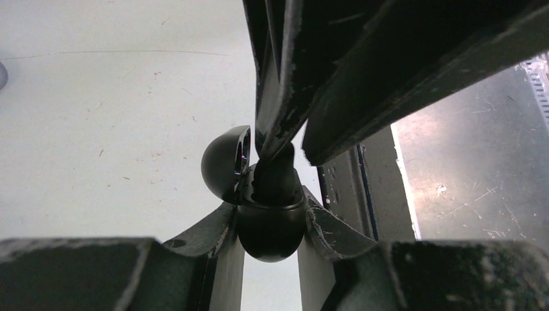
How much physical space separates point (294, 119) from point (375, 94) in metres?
0.020

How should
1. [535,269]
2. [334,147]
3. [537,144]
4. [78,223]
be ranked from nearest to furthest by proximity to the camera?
[535,269] < [334,147] < [78,223] < [537,144]

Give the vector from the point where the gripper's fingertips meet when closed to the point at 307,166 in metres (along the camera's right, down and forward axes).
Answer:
(0.041, -0.006, 0.205)

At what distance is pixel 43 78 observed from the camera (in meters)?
0.292

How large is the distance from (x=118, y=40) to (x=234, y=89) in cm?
14.4

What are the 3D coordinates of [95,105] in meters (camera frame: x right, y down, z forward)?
(-0.197, -0.054, 0.300)

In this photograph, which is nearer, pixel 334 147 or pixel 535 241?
pixel 334 147

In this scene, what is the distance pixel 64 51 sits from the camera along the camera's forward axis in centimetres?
30.4

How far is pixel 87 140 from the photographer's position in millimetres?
290

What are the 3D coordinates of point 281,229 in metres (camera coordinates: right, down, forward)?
(0.002, 0.024, 0.090)

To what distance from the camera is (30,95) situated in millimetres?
285

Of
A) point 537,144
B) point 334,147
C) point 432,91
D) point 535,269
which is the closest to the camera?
point 535,269

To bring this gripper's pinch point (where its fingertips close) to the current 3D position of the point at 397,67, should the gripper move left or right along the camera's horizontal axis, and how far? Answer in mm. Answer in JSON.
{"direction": "right", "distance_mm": 28}

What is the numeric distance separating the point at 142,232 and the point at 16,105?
0.181 m

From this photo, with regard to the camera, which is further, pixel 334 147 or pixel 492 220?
pixel 492 220

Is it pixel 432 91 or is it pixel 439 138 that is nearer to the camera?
pixel 432 91

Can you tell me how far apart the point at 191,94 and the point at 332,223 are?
28.7cm

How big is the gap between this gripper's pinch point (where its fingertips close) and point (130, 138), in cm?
22.3

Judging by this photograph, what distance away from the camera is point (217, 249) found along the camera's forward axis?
2.73 inches

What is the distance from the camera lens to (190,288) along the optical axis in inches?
2.06

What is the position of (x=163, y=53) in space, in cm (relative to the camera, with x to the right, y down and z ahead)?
(-13.7, -12.4, 33.6)

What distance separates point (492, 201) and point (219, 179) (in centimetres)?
48.5

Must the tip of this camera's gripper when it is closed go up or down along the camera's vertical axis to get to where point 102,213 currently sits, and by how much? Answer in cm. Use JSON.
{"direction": "down", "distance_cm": 3.9}

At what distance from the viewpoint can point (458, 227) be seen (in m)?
0.393

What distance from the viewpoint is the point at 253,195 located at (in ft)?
0.310

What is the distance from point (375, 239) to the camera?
352mm

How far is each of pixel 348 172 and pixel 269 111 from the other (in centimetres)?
30.7
